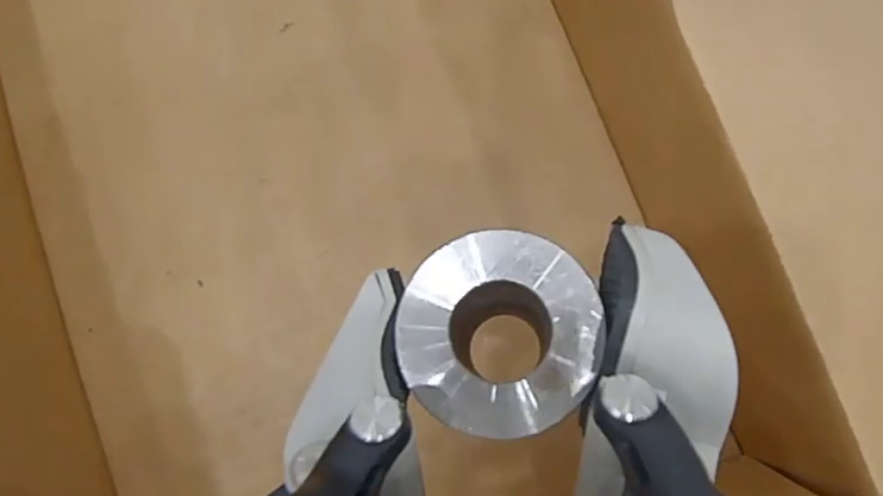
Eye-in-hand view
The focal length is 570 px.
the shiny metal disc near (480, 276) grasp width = 0.039 meters
